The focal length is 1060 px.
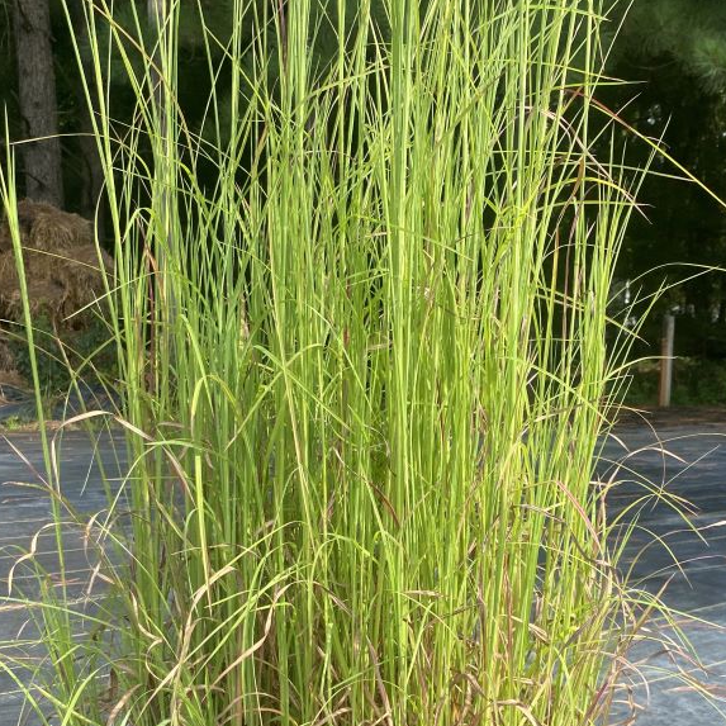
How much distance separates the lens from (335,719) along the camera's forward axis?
3.11ft

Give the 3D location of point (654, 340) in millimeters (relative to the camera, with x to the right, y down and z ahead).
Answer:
(2934, -230, 10603)

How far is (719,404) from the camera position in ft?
29.4

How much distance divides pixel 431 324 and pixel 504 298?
98 millimetres

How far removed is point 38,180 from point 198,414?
9.33m

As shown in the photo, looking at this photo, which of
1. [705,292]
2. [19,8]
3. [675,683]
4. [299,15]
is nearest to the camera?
[299,15]

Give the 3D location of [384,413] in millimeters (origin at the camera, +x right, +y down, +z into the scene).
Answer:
(20, 48, 999)

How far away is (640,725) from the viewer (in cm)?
183

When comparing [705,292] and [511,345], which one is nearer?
[511,345]

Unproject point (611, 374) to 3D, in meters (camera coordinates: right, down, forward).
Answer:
(0.26, 0.01, 1.10)

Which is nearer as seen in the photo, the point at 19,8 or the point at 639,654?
the point at 639,654

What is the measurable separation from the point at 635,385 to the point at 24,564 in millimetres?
8179

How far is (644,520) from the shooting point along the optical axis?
3.50m

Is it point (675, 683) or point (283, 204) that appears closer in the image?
point (283, 204)

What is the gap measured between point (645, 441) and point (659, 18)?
9.35 feet

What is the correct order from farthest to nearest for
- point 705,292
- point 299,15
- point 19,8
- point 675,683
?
point 705,292, point 19,8, point 675,683, point 299,15

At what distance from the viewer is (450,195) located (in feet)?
3.21

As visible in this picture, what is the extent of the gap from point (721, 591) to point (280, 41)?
2.16m

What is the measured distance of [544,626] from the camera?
3.52 ft

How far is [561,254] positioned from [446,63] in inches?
168

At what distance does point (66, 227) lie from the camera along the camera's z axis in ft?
28.3

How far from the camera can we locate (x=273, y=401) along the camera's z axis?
1033 mm

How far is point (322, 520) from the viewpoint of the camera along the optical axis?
3.15 ft
